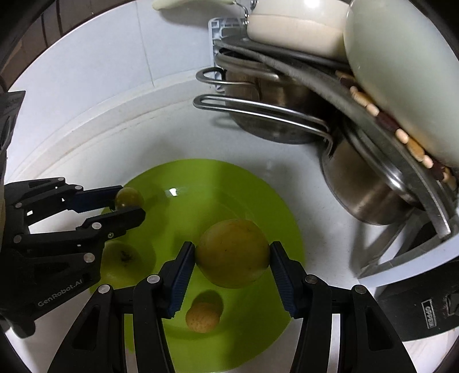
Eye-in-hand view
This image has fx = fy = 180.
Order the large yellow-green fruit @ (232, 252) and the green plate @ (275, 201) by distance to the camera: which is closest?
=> the large yellow-green fruit
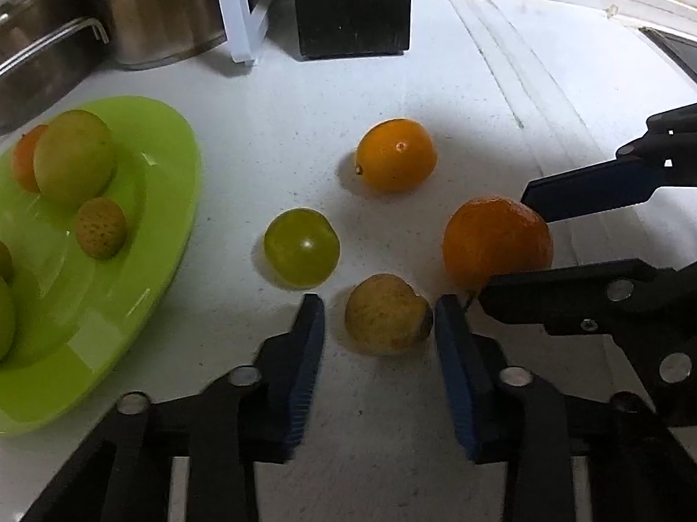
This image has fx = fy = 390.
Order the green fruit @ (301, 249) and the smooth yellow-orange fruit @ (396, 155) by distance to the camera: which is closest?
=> the green fruit
